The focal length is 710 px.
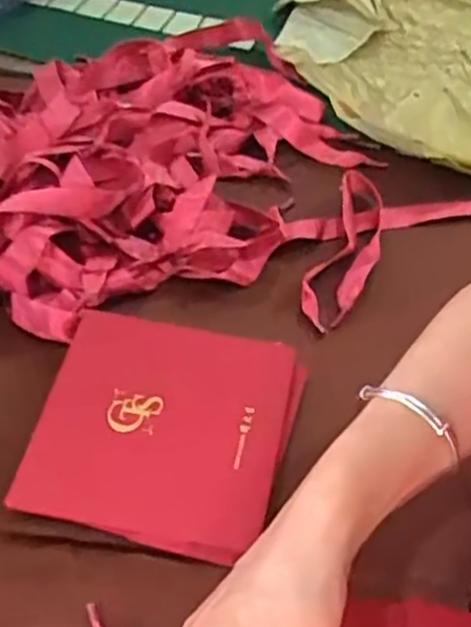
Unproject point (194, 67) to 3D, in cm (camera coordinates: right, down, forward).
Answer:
(-3.3, -20.7, 62.5)

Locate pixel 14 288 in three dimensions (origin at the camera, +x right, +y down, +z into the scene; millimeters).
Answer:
(-147, -15, 488)

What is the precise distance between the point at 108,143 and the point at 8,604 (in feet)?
1.159

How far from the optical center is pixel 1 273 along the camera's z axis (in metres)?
0.480

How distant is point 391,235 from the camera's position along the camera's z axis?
545mm

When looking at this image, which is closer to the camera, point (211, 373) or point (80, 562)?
point (80, 562)

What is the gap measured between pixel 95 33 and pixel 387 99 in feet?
1.062

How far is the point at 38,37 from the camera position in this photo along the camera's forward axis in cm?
74.0

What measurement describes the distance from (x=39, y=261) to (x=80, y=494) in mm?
178

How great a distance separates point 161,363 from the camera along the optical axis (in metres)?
0.444

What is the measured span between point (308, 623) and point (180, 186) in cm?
35.5

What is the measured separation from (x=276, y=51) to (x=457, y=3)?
0.737 ft

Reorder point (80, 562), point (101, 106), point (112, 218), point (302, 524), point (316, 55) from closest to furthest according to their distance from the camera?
1. point (302, 524)
2. point (80, 562)
3. point (112, 218)
4. point (101, 106)
5. point (316, 55)

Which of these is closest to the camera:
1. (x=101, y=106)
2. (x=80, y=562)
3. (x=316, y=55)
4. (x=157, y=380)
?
(x=80, y=562)

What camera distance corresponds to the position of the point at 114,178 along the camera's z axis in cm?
55.8

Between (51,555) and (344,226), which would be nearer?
(51,555)

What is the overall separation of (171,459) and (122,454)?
0.028 m

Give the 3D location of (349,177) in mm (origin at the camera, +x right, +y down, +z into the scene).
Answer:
(92, -107, 571)

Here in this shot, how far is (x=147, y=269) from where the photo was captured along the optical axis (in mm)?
520

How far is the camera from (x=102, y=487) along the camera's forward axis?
15.30 inches

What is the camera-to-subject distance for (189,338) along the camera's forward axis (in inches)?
18.04

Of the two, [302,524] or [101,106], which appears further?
[101,106]

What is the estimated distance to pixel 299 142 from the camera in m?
0.618
